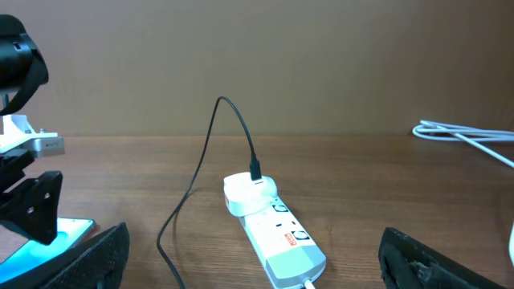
**Question:** Does the TCP fall short of the phone after 8 cm along its heading?
(a) No
(b) Yes
**Answer:** b

**Question:** Work out how much the end effector should move sideways and vertically to point at the phone.
(a) 27.6 cm right, then 18.8 cm up
(b) 27.6 cm left, then 18.8 cm up
(c) 27.6 cm right, then 18.8 cm down
(d) 27.6 cm left, then 18.8 cm down
**Answer:** d

